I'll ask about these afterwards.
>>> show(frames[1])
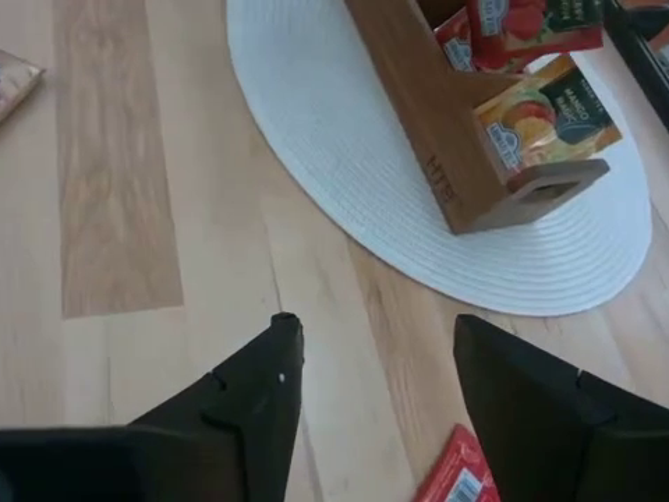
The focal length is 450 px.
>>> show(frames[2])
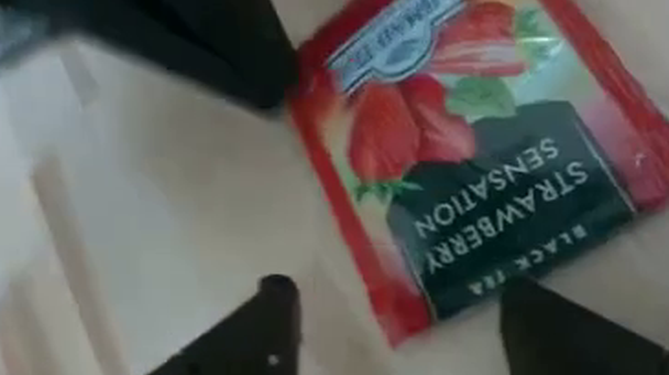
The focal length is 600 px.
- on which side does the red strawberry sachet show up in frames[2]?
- right
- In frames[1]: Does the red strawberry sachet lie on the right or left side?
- right
